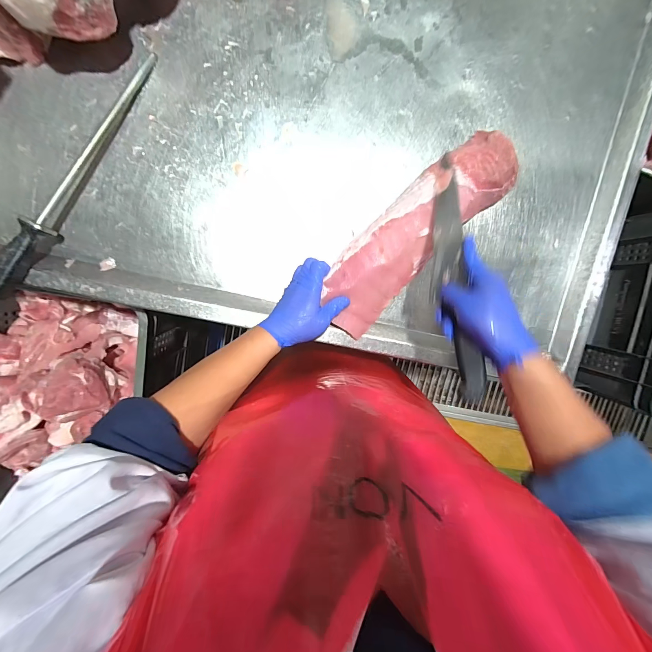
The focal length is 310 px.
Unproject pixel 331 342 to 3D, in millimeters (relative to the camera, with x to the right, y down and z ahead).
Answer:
(8, 27, 516)

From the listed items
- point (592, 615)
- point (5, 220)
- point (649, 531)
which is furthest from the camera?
point (5, 220)

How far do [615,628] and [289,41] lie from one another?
27.61 inches

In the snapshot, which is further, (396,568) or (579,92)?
(579,92)

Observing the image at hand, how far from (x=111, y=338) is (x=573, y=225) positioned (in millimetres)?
934

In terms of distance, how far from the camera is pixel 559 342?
57.0 centimetres

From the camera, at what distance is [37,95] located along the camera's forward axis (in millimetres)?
455

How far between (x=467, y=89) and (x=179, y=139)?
0.466 meters

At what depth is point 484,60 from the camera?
502 millimetres

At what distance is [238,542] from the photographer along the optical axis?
0.189m

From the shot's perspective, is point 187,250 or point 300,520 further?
point 187,250

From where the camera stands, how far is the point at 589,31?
504mm

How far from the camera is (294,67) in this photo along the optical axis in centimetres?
48.0

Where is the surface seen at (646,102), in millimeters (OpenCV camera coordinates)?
(521, -363, 509)

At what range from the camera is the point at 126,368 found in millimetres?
691

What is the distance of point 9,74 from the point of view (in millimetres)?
452

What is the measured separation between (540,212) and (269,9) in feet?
1.763

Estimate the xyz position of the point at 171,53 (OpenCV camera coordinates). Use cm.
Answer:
(-23.1, -40.7, 46.8)

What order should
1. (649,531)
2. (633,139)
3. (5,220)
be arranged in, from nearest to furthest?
(649,531)
(5,220)
(633,139)

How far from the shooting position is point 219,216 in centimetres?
49.7

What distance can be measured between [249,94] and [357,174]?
20.4 centimetres

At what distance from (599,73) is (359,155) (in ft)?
1.371

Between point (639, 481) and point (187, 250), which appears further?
point (187, 250)
